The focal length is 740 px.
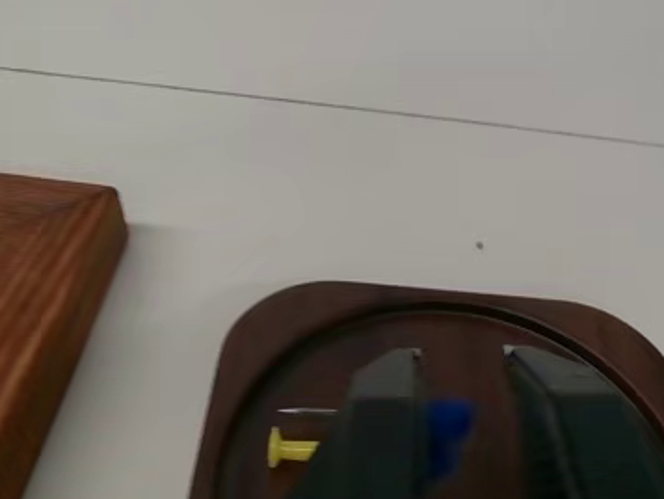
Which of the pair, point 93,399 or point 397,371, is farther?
point 93,399

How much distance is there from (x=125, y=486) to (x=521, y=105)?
0.157 m

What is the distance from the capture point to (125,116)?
203mm

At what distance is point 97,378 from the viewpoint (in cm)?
14.6

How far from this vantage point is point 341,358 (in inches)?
5.65

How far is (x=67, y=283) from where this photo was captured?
0.476 ft

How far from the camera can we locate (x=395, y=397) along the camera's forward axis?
0.252 feet

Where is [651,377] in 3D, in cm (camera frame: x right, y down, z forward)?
(6.5, 2.6, 14.3)

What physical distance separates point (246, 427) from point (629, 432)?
7.9cm

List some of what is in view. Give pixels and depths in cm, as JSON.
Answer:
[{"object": "dark-brown tray", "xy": [436, 310], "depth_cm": 15.2}]

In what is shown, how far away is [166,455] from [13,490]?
2.6 cm

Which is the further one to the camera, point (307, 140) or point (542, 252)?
point (307, 140)

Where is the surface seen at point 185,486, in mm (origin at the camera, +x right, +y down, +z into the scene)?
(-26, 43, 131)

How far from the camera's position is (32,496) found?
12.9cm

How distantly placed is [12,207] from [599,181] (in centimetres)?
14.7

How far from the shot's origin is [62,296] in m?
0.143

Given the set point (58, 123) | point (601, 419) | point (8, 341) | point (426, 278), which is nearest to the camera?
point (601, 419)

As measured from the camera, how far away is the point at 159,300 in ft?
0.524
